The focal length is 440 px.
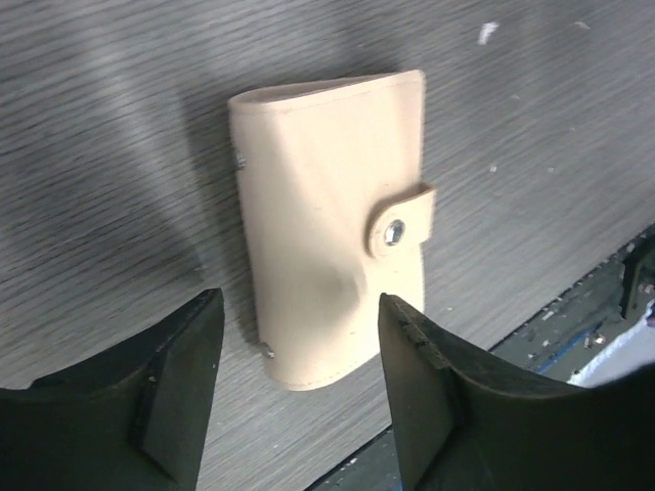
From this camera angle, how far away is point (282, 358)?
0.16m

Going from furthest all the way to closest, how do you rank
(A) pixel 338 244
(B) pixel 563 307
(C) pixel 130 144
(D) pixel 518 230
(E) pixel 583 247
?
1. (B) pixel 563 307
2. (E) pixel 583 247
3. (D) pixel 518 230
4. (A) pixel 338 244
5. (C) pixel 130 144

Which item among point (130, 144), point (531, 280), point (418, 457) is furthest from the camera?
point (531, 280)

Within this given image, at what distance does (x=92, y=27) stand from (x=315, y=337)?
11.4 centimetres

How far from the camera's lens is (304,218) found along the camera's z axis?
0.14 m

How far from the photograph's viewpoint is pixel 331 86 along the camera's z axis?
132 millimetres

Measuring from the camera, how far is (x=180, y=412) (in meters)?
0.10

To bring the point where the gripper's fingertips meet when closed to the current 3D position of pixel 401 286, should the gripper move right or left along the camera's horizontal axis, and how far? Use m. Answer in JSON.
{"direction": "right", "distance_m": 0.039}

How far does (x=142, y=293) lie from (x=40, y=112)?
0.06m

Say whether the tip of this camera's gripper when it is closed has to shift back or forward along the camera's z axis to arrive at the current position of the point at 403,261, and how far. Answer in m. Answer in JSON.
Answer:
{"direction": "forward", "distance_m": 0.021}

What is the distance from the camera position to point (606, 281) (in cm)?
34.8

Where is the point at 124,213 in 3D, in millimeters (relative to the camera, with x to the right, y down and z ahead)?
(-61, -10, 129)

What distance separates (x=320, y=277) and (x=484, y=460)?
3.52 inches

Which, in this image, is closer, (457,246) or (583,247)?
(457,246)

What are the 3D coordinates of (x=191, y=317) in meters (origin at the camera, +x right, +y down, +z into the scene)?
(-0.035, 0.019, 0.113)

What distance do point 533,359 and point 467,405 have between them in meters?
0.30

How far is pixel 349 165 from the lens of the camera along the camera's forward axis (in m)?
0.14

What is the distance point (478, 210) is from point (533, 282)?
93 mm

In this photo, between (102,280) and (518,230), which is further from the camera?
(518,230)

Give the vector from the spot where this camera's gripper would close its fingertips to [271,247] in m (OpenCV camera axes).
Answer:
(-0.008, -0.018, -0.008)

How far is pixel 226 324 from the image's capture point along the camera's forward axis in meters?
0.17

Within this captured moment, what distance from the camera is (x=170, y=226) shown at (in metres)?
0.14

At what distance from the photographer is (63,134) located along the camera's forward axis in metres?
0.11

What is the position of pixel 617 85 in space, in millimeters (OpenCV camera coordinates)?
(159, -88, 248)

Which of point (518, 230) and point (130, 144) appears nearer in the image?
point (130, 144)

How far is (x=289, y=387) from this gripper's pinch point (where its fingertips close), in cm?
4.0

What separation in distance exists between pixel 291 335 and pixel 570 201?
0.20 metres
